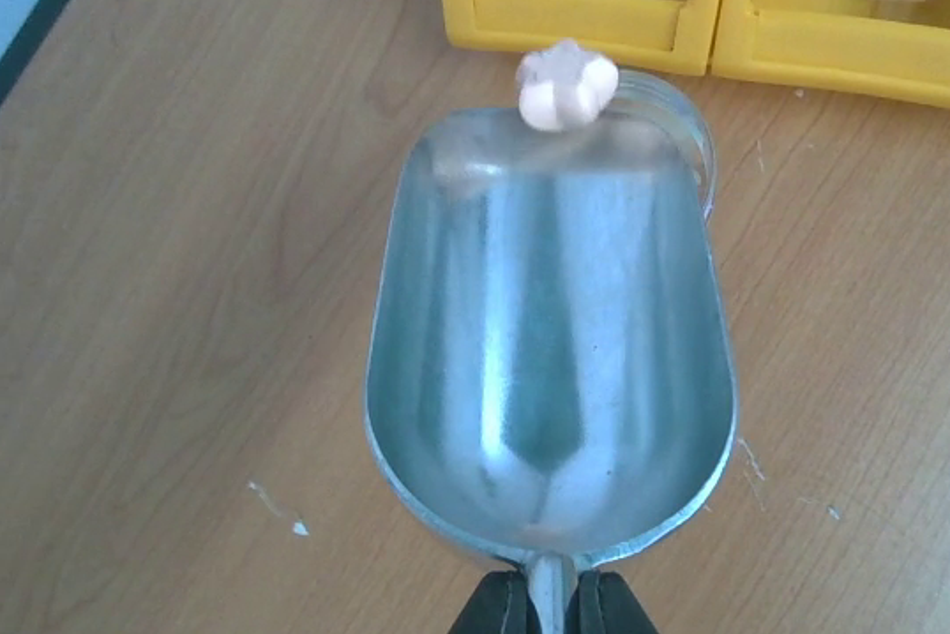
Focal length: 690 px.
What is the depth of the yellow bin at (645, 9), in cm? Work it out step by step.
Real size ≈ 11.9 cm
Opposite edges: (444, 6), (717, 6)
Size in the image = 717 - 444 = 273 px
Distance = focal length · real size / size in the image = 690 · 11.9 / 273 = 30.1 cm
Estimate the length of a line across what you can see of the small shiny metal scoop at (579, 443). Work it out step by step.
Real size ≈ 5.3 cm
Opposite edges: (374, 451), (732, 438)
Size in the image = √((732 - 374)² + (451 - 438)²) = 358 px
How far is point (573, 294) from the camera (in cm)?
12.9
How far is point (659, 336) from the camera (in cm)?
12.2
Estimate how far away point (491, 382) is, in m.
0.124
